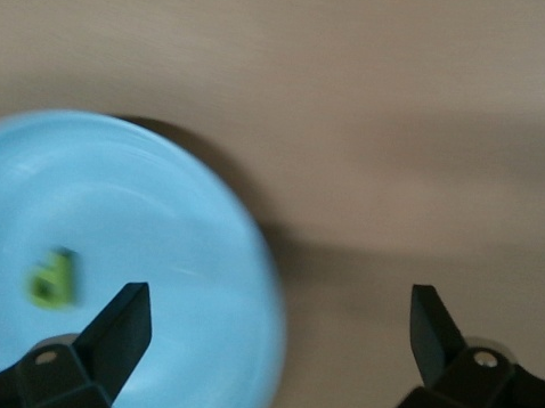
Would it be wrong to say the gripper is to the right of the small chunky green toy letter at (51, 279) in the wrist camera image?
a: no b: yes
a
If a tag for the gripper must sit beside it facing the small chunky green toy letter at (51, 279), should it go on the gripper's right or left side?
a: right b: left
b
